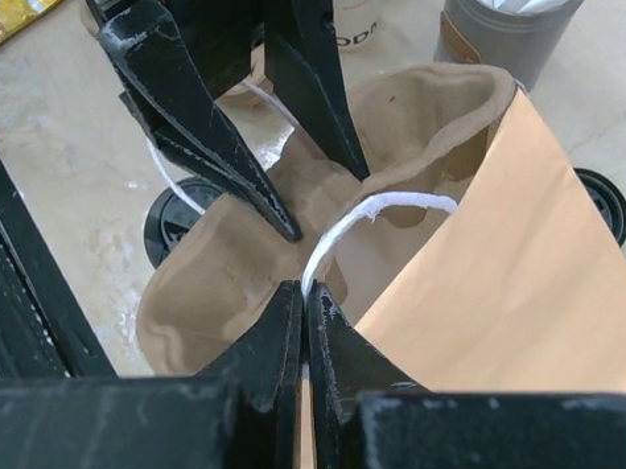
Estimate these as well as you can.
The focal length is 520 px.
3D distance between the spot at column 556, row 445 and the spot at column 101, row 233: 56.4 centimetres
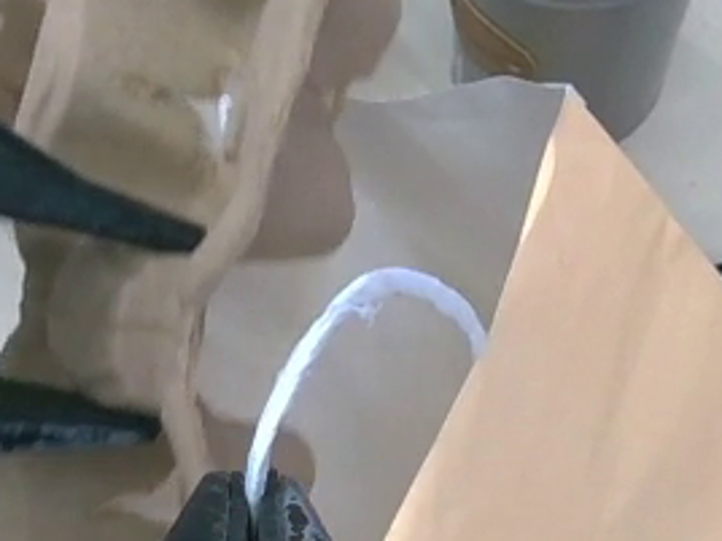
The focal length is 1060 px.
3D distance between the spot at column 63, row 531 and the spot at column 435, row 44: 38.6 centimetres
